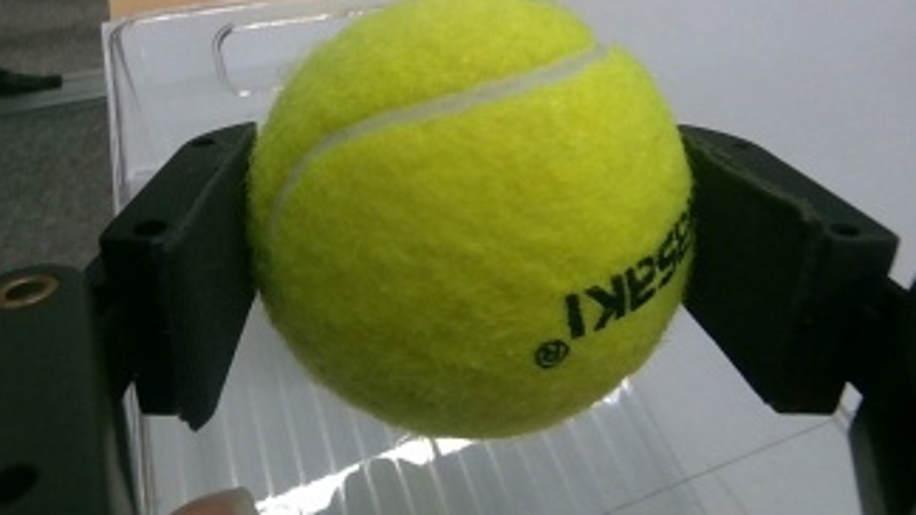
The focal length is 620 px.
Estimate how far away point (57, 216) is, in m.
1.052
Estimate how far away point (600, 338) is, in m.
0.084
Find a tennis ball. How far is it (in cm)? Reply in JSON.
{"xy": [470, 174], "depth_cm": 7.7}
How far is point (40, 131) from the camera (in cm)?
115.7
